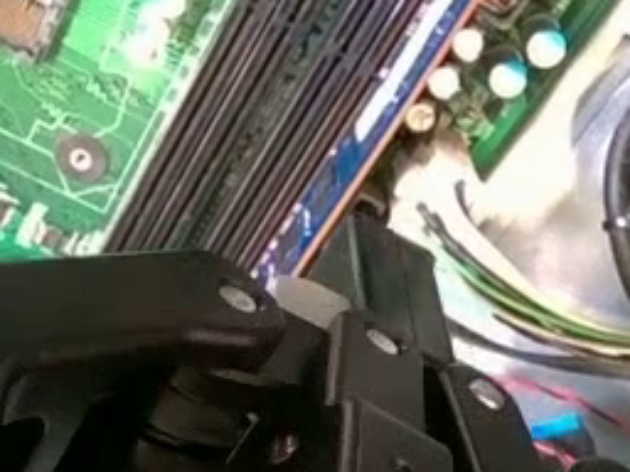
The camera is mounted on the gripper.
Question: I need to know if pixel (242, 87) is closer than 40 cm to the camera. Answer yes or no.
Answer: yes

Question: How far does pixel (606, 72) lie from the point of view of this shot?
Answer: 22.3 cm

Question: Let me check the distance from pixel (242, 87) to pixel (161, 237).
Answer: 4.1 cm

Question: What's the distance from my viewpoint to pixel (616, 188)?
Answer: 22.3 cm

